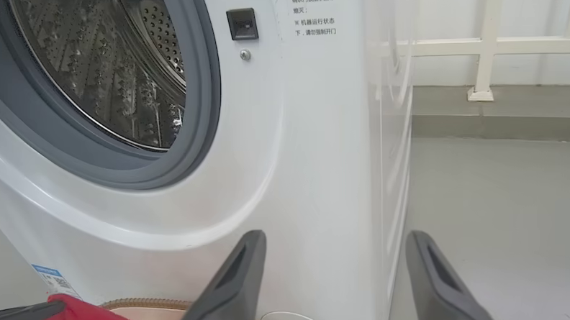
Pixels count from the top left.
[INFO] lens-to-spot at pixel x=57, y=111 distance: 47.7cm.
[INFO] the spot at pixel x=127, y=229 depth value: 46.8cm.
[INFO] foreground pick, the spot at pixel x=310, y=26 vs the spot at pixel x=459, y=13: The spot at pixel x=310, y=26.
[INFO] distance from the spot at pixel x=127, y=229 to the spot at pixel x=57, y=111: 17.4cm.
